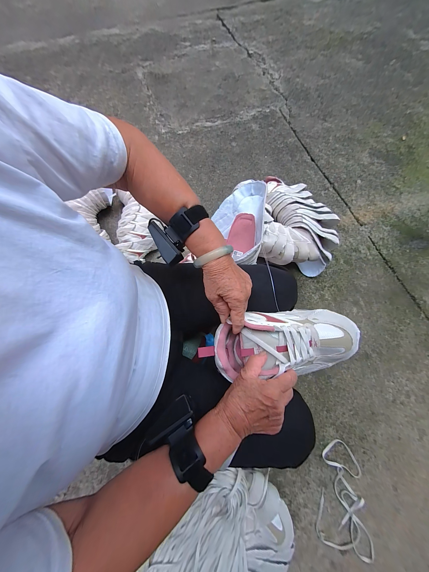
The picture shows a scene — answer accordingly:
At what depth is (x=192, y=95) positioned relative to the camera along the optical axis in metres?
1.374

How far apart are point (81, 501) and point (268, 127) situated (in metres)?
1.696

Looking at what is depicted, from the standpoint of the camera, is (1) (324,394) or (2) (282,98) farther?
(2) (282,98)

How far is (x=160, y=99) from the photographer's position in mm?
1382

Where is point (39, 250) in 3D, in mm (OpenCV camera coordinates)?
(-149, -30, 163)

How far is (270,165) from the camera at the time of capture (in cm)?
112.1

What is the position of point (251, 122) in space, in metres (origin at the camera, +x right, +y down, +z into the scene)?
(0.240, -1.061, 1.249)

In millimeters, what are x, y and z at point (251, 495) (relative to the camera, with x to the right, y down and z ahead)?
(96, 545, 499)

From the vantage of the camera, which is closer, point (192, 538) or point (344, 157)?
point (192, 538)

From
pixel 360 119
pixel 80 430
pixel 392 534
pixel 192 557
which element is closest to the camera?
pixel 80 430

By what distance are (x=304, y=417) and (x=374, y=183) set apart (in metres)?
1.286

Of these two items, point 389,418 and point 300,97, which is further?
point 300,97

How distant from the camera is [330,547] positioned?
56.7 cm

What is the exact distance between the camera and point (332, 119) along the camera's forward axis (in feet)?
4.094

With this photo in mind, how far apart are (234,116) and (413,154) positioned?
110.7 centimetres

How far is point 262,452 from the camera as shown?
0.307 m

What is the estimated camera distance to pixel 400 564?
1.863 ft

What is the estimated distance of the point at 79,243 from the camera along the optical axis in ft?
0.629

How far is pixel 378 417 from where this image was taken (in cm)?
68.0

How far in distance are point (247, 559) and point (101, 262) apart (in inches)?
30.07

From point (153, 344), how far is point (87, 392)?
0.115 metres

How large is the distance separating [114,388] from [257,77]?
2125mm

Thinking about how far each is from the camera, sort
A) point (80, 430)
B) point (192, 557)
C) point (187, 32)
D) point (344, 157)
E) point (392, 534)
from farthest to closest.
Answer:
point (187, 32) > point (344, 157) > point (392, 534) > point (192, 557) > point (80, 430)
